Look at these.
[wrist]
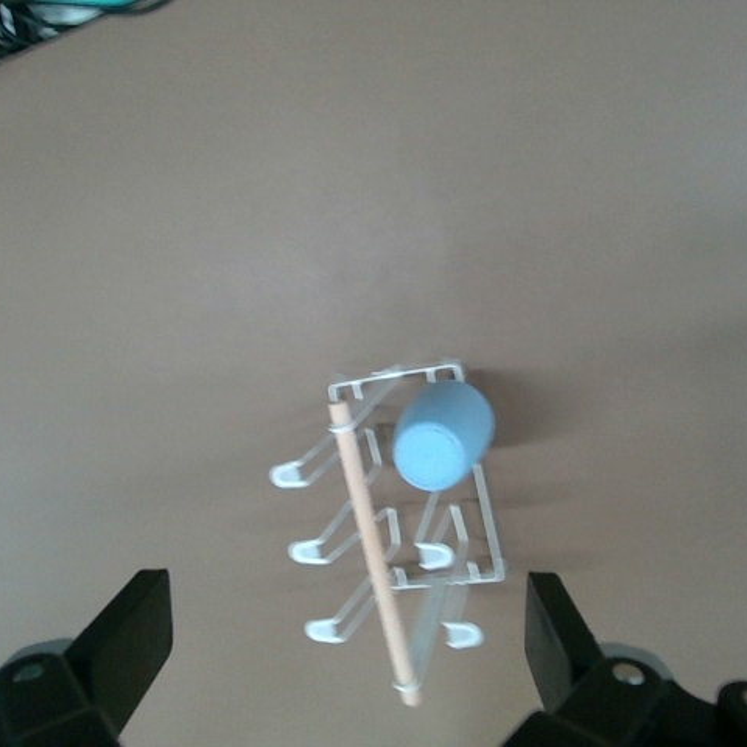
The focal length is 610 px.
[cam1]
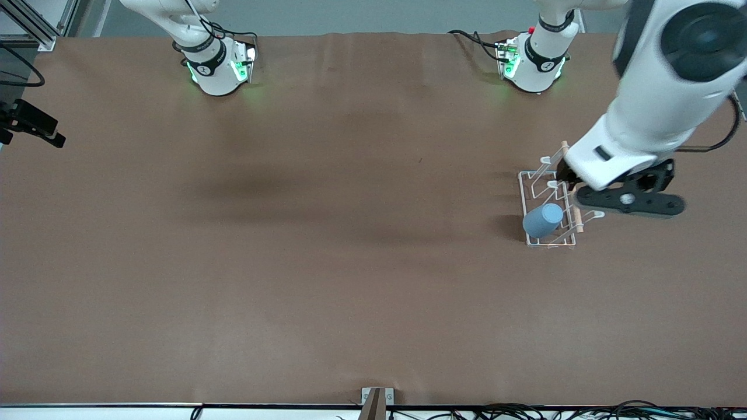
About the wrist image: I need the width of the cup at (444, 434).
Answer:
7.2 centimeters
